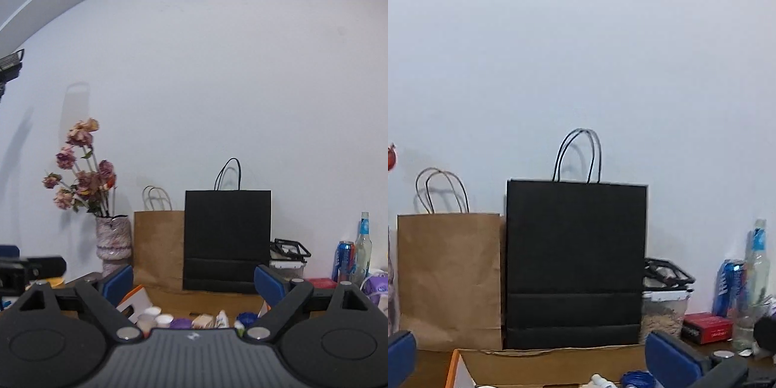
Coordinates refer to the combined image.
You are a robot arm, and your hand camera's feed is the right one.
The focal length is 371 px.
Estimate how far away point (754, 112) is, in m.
0.752
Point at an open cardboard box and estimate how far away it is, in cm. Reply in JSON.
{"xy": [454, 387], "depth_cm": 42.9}
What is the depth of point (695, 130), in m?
0.747
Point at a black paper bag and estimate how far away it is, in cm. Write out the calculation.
Location: (575, 263)
Edge pixels: (507, 238), (645, 241)
Apparent size = √((645 − 507)² + (241 − 238)²) = 138 px
True size ≈ 25.0 cm
Distance from the camera = focal length × true size / apparent size = 371 × 25.0 / 138 = 67.2 cm
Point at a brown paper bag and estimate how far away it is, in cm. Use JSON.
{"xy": [450, 281], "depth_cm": 67.6}
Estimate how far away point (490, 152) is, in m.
0.717
